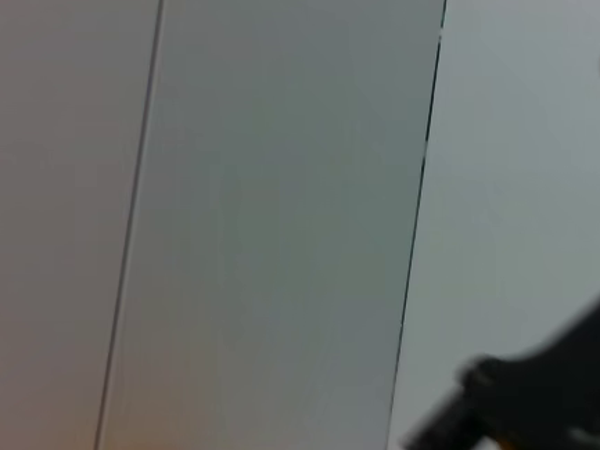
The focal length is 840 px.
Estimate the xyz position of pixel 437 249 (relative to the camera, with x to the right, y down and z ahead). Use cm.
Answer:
(13.3, 2.4, 81.5)

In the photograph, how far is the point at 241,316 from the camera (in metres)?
0.589

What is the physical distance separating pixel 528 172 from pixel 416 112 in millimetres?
120

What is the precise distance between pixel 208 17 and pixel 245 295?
0.190 metres

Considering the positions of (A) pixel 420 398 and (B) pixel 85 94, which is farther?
(A) pixel 420 398

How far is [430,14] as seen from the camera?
810 millimetres

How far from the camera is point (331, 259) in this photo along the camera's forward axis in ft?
2.269

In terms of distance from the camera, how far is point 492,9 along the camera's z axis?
81.6 centimetres

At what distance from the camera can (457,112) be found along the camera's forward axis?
820mm

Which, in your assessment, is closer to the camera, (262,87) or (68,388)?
(68,388)

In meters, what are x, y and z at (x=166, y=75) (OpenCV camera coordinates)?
(-0.078, -0.088, 0.502)

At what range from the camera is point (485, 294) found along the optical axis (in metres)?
0.790

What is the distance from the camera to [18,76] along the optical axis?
1.359ft

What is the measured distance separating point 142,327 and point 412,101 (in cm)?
39.5

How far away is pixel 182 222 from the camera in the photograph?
0.525 meters

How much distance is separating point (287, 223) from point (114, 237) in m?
0.178

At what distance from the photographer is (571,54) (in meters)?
0.777

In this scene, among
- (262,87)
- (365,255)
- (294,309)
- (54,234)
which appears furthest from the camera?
(365,255)

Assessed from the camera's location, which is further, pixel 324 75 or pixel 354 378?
pixel 354 378

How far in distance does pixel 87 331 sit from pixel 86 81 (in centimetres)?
13.5

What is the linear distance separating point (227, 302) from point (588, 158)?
379mm

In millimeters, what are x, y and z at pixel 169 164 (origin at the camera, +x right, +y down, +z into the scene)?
(-78, -37, 510)

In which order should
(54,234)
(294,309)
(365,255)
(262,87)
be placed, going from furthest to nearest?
(365,255)
(294,309)
(262,87)
(54,234)
